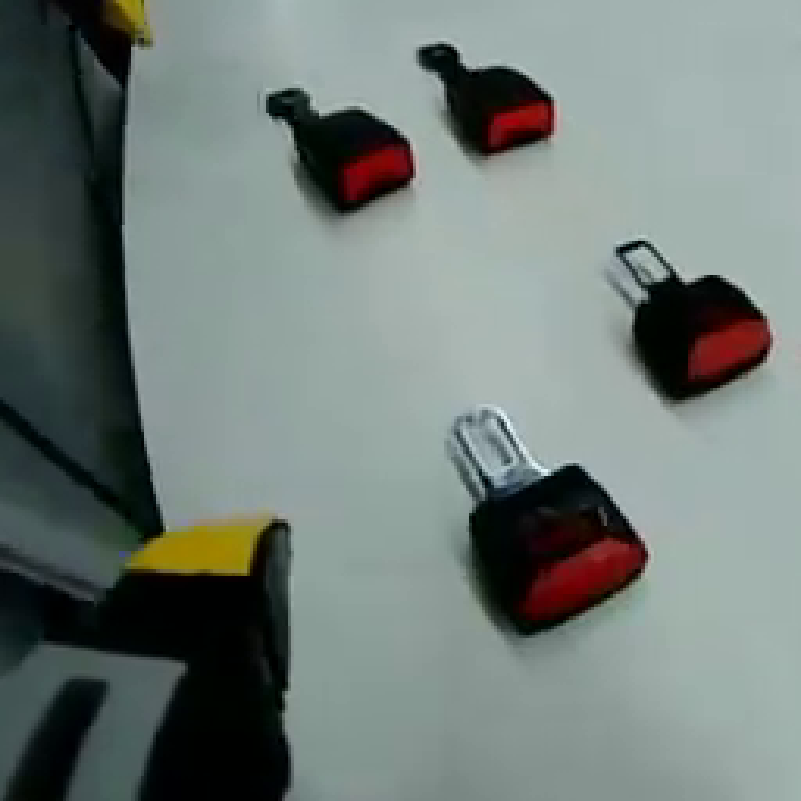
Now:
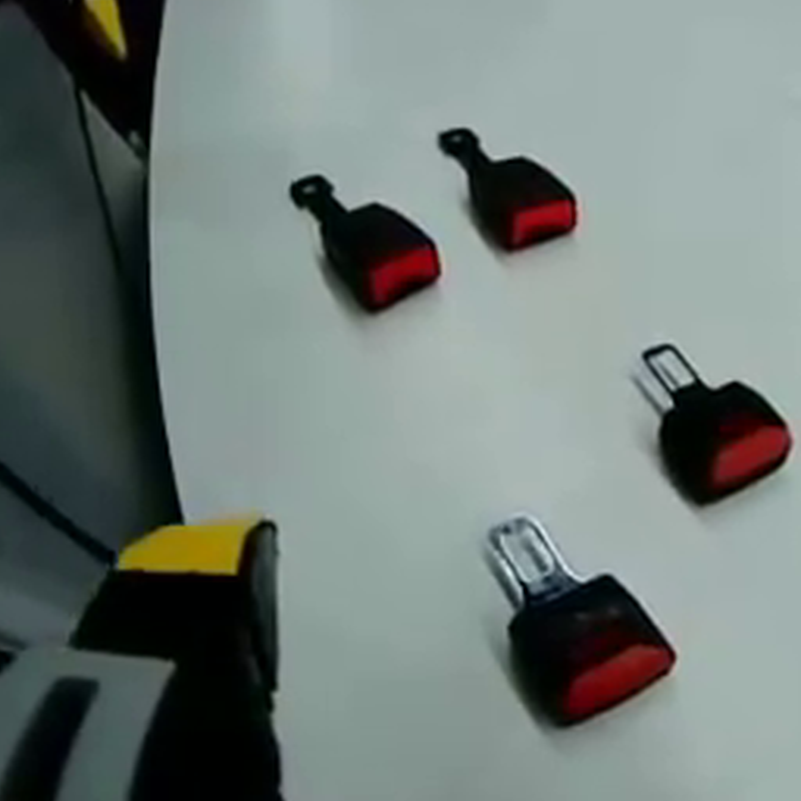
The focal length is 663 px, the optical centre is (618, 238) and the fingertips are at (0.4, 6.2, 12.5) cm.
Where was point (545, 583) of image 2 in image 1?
[509, 476]
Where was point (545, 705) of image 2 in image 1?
[507, 608]
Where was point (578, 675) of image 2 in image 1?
[542, 574]
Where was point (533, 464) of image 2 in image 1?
[503, 361]
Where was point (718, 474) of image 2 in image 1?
[694, 368]
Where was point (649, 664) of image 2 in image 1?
[618, 562]
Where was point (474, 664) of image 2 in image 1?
[434, 565]
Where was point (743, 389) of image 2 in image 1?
[720, 283]
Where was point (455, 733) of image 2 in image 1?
[417, 636]
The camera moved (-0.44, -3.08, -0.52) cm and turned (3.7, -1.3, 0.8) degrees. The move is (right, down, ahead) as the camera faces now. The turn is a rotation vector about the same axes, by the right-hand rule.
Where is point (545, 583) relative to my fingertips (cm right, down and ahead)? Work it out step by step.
In image 1: (509, 476)
Lens distortion: too large to triangulate
Depth ~ 23.4 cm
Right of the camera ~ -2.9 cm
Down from the camera ~ 13.6 cm
Offset = (right, down, depth) - fingertips = (-2.9, 13.6, 23.4) - (0.4, 6.2, 12.5) = (-3.3, 7.4, 10.9) cm
If I closed now, would that point be between the fingertips? no
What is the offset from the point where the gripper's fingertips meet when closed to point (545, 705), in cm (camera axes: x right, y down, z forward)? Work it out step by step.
In image 1: (507, 608)
Lens distortion: too large to triangulate
Depth ~ 19.8 cm
Right of the camera ~ -2.7 cm
Down from the camera ~ 17.1 cm
Offset = (right, down, depth) - fingertips = (-2.7, 17.1, 19.8) - (0.4, 6.2, 12.5) = (-3.1, 10.9, 7.3) cm
If I closed now, would that point be between the fingertips? no
